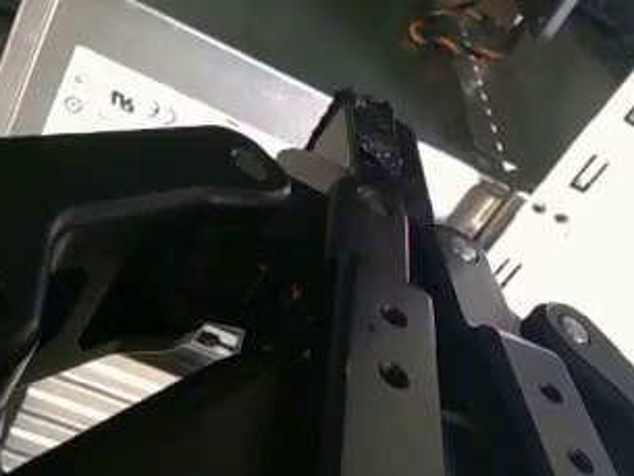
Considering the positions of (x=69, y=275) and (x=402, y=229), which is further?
(x=402, y=229)

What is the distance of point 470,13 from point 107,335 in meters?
0.24

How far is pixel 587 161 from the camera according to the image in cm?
20.7

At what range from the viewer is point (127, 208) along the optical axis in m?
0.09

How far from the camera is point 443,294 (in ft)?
0.37

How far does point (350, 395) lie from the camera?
0.253ft

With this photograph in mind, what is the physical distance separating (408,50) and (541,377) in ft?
0.66

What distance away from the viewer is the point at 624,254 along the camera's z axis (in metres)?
0.43

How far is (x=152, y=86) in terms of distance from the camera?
21.7cm

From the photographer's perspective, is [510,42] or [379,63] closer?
[379,63]

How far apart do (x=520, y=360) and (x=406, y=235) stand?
2.7cm

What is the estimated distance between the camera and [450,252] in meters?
0.12

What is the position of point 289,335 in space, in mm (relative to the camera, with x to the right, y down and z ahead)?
(-3, 12, 99)

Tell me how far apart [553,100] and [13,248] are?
0.19 m

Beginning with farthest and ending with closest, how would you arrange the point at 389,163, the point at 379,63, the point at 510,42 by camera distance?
the point at 510,42 → the point at 379,63 → the point at 389,163

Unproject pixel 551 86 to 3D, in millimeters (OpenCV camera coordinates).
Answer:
(70, -45, 240)

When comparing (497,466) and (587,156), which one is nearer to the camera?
(497,466)

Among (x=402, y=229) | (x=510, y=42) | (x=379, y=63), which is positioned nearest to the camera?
(x=402, y=229)

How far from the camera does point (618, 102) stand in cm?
19.8

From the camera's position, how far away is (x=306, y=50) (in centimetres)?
23.4

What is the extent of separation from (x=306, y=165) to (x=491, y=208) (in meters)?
0.11

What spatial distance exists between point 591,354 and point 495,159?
13.7cm

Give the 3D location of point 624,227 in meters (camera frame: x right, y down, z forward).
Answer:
(0.161, -0.006, 0.425)
